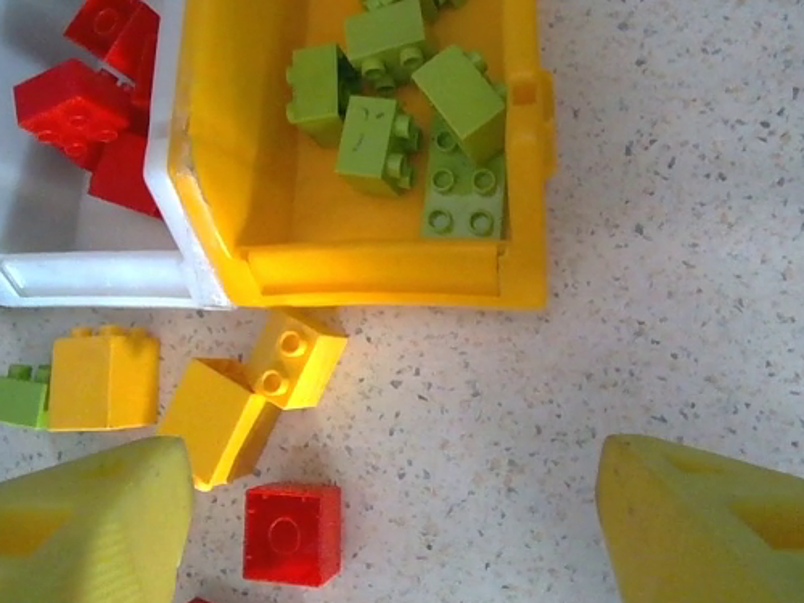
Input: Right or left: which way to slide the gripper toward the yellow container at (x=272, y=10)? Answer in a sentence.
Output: Relative to the end effector, the yellow container at (x=272, y=10) falls on the left.
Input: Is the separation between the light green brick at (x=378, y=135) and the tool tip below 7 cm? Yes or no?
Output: No
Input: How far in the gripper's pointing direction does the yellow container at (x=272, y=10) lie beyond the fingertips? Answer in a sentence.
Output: Looking down the gripper's axis, the fingertips are behind the yellow container at (x=272, y=10) by 20.8 cm.
